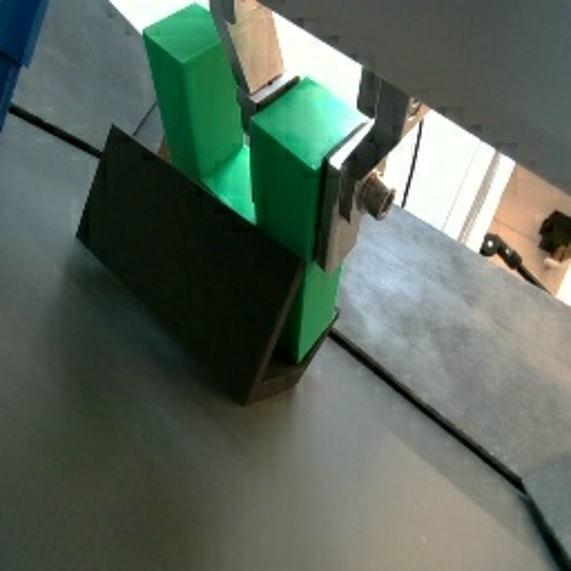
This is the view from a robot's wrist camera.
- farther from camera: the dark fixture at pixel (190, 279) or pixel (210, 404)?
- The dark fixture at pixel (190, 279).
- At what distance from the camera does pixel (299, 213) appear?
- 12.1 cm.
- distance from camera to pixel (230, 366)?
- 14.2 cm.
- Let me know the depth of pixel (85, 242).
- 18.0 cm.
